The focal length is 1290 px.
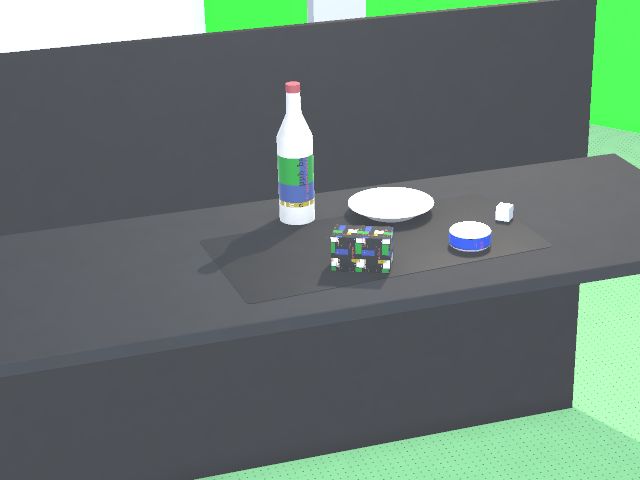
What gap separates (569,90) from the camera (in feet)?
10.45

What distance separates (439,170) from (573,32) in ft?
1.53

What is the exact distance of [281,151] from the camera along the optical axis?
2692mm

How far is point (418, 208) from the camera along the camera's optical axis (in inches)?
110.04

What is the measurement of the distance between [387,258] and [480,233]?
0.719 feet

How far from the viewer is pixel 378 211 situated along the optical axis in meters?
2.79

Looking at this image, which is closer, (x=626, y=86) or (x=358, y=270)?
(x=358, y=270)

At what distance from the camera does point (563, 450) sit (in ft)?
11.05

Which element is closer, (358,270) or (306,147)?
(358,270)

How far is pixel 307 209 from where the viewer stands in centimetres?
273.9

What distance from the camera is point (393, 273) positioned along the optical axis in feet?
8.23

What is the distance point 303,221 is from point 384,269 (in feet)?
1.00

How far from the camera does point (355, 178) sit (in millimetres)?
3102

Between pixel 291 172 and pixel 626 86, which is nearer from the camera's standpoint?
pixel 291 172

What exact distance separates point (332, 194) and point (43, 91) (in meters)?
0.68

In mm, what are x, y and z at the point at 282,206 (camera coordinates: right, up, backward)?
(-80, 71, -2744)

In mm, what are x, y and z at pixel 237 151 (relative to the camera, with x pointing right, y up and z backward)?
(-191, 205, -2985)
